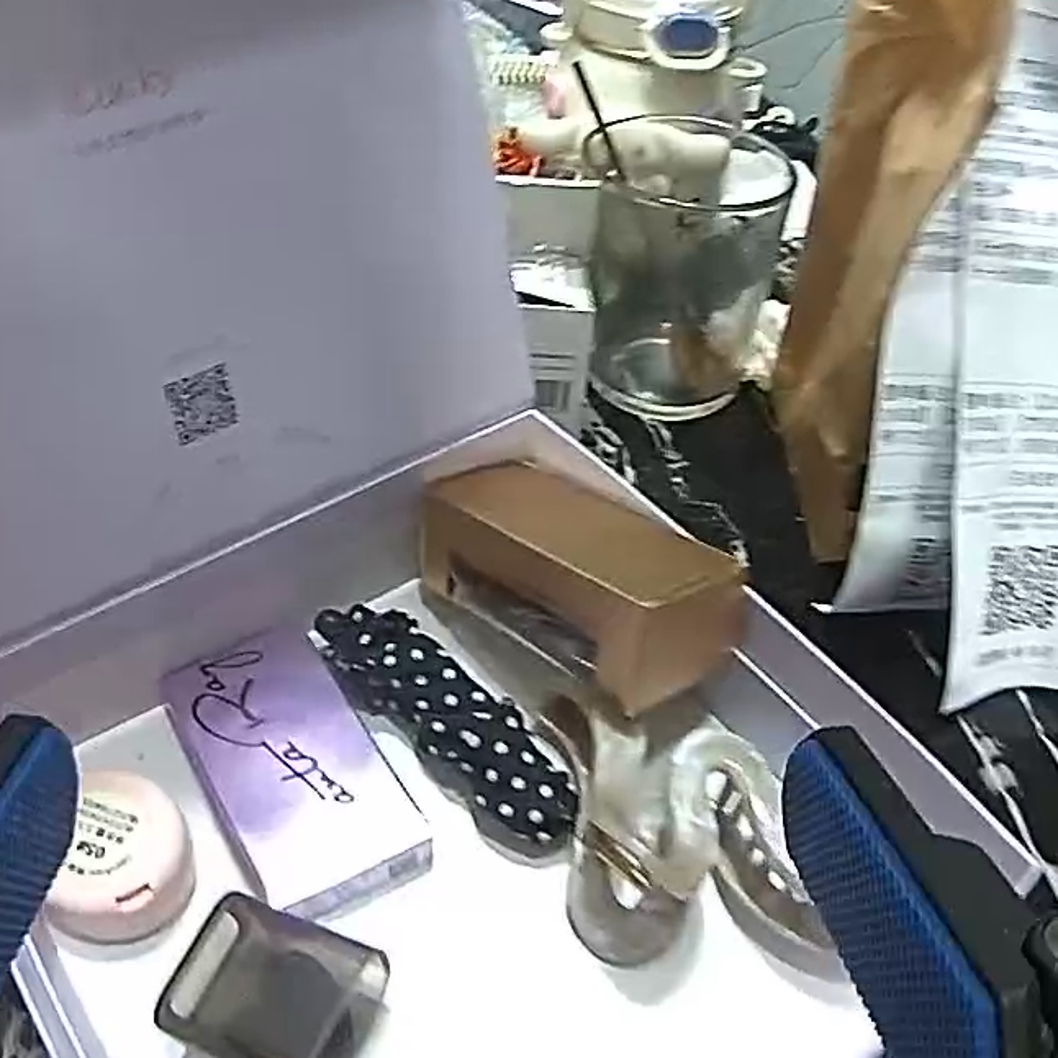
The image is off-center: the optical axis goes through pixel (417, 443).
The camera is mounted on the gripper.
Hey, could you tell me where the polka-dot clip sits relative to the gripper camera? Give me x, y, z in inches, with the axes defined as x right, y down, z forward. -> -0.3, 2.5, 11.7
